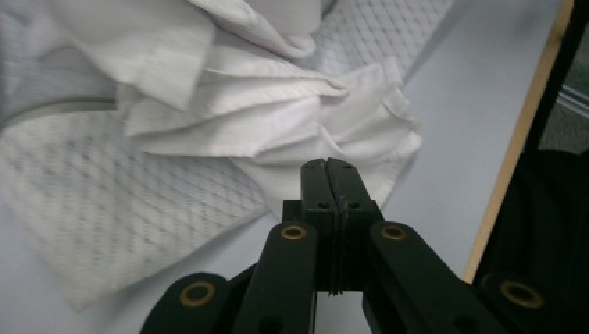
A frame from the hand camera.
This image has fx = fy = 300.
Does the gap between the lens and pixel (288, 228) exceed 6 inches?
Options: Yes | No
No
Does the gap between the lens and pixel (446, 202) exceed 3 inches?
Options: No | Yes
Yes
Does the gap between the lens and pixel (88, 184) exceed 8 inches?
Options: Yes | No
No
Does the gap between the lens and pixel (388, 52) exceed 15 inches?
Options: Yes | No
No
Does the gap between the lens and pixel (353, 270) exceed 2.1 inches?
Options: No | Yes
Yes
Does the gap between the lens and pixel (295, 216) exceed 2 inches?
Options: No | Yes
Yes
